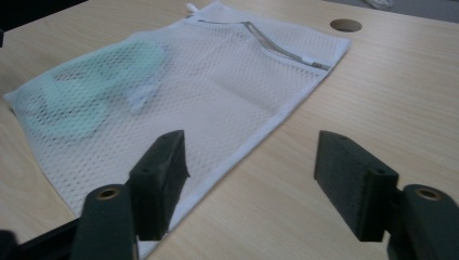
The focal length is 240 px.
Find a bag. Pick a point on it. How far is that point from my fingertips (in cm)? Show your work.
Where the fingertips would meet: at (247, 143), depth ~ 11.2 cm
Bag: at (217, 92), depth ~ 27.9 cm
Ahead = object depth - fingertip depth = 27.9 - 11.2 = 16.7 cm
Right of the fingertips ~ -2.3 cm
Down from the fingertips ~ -5.1 cm
Distance = sqrt(ahead**2 + right**2 + down**2) = sqrt(16.7**2 + (-2.3)**2 + (-5.1)**2) = 17.6 cm
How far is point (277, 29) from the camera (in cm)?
36.9
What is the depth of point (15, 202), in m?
0.216
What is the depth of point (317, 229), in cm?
17.1
